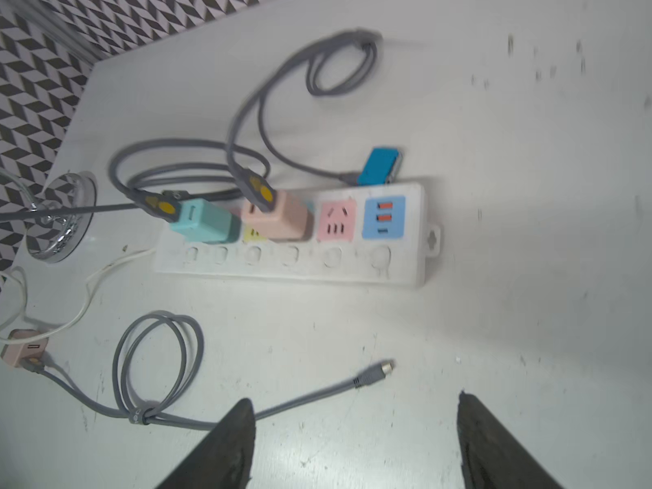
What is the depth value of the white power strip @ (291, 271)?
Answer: About 25 centimetres.
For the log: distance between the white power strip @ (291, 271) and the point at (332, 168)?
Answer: About 12 centimetres.
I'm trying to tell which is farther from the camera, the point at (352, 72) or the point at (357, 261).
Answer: The point at (352, 72).
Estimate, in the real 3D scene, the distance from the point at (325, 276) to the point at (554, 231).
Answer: About 18 centimetres.
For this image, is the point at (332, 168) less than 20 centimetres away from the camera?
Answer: No.
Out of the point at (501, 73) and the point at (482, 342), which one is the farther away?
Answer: The point at (501, 73).
